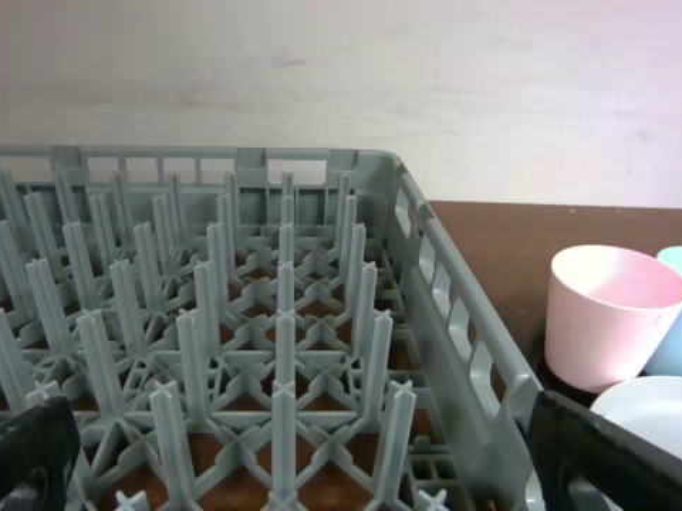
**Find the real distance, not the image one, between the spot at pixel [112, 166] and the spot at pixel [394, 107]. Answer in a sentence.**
Going straight from the spot at pixel [112, 166] to the spot at pixel [394, 107] covers 33.8 centimeters.

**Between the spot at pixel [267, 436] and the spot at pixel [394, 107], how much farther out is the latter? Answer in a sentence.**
Relative to the camera, the spot at pixel [394, 107] is deeper than the spot at pixel [267, 436] by 30.8 centimeters.

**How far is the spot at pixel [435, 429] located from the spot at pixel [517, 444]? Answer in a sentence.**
A straight line from the spot at pixel [435, 429] to the spot at pixel [517, 444] would be 8.4 centimeters long.

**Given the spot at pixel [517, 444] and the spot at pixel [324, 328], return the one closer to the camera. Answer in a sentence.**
Of the spot at pixel [517, 444] and the spot at pixel [324, 328], the shallower in depth is the spot at pixel [517, 444].

